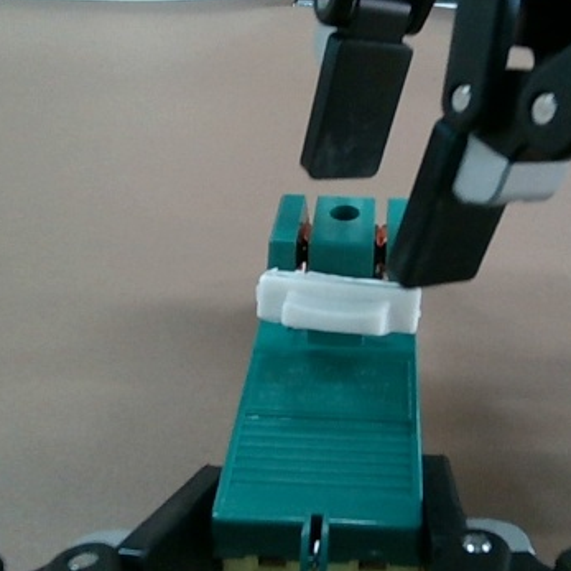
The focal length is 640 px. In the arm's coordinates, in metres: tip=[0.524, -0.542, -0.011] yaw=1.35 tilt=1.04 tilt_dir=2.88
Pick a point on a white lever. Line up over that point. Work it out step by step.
White lever: pixel (338, 305)
Spot straight below the gripper: (322, 491)
Offset right in the picture ≈ 0.003 m
Offset up in the picture ≈ 0.011 m
Picture right, in the arm's axes = (cos(yaw), sin(yaw)) = (cos(1.35), sin(1.35)) = (0.219, 0.976)
Picture up, in the arm's axes = (-sin(yaw), cos(yaw)) = (-0.976, 0.219)
Move = offset right × picture right + offset up × picture up = 0.003 × (0.219, 0.976) + 0.011 × (-0.976, 0.219) = (-0.010, 0.005) m
Target = tip + move = (0.524, -0.542) + (-0.010, 0.005) = (0.514, -0.537) m
Length of the move = √((-0.010)² + 0.005²) = 0.011 m
Lined up already (within 0.02 m)? 0.011 < 0.02, so yes
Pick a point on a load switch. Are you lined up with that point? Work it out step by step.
Load switch: pixel (326, 425)
Spot straight below the gripper: (322, 491)
Offset right in the picture ≈ 0.001 m
Offset up in the picture ≈ -0.006 m (as if seen from straight overhead; perspective puts the point's pixel above the landing spot)
Picture right, in the arm's axes = (cos(yaw), sin(yaw)) = (cos(1.35), sin(1.35)) = (0.219, 0.976)
Picture up, in the arm's axes = (-sin(yaw), cos(yaw)) = (-0.976, 0.219)
Move = offset right × picture right + offset up × picture up = 0.001 × (0.219, 0.976) + (-0.006) × (-0.976, 0.219) = (0.006, 0.000) m
Target = tip + move = (0.524, -0.542) + (0.006, 0.000) = (0.530, -0.542) m
Length of the move = √(0.006² + 0.000²) = 0.006 m
Lined up (within 0.02 m)? 0.006 < 0.02, so yes
